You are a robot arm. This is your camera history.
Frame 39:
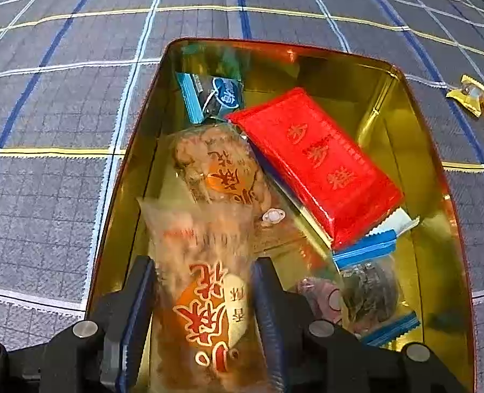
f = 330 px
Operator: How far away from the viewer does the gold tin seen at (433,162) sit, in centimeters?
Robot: 17.7 centimetres
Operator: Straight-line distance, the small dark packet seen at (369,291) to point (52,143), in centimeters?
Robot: 23.6 centimetres
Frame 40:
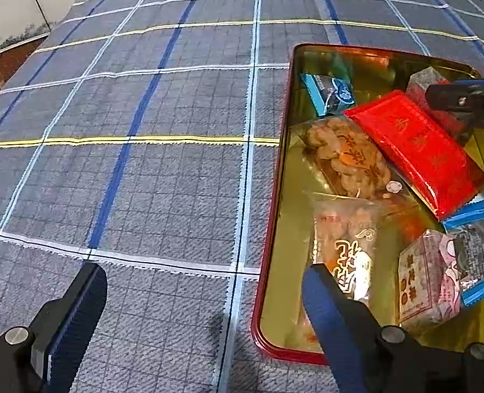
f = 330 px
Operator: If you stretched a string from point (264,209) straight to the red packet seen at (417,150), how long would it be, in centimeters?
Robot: 11.6 centimetres
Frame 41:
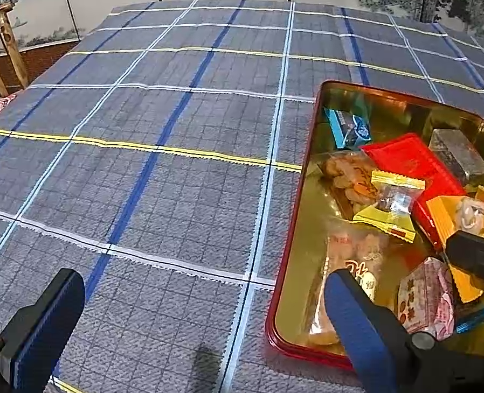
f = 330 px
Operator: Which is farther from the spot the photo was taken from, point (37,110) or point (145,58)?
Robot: Point (145,58)
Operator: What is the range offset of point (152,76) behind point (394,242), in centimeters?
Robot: 20.0 centimetres
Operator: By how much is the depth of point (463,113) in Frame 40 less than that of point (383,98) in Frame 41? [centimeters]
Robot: 10.1 centimetres
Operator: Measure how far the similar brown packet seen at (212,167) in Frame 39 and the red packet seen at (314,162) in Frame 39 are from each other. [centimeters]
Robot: 6.0 centimetres
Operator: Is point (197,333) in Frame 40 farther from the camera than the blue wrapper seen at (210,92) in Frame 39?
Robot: No
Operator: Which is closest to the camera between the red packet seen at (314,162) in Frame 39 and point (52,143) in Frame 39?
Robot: The red packet seen at (314,162) in Frame 39
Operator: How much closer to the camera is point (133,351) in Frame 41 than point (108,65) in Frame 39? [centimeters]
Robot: 9.1 centimetres
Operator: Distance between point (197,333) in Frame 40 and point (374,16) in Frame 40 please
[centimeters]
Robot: 44.0 centimetres
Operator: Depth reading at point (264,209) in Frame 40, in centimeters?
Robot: 22.7 centimetres
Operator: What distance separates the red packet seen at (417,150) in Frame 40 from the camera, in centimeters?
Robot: 20.6 centimetres
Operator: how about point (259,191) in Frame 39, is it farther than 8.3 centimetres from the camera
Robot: Yes
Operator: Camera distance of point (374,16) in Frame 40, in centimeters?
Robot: 38.6 centimetres
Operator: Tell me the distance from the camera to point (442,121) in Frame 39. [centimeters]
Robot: 26.8 centimetres
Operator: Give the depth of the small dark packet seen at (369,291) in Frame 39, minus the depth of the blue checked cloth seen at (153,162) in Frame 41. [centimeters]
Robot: -12.8 centimetres
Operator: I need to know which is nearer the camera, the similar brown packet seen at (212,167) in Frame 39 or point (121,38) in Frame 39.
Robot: The similar brown packet seen at (212,167) in Frame 39
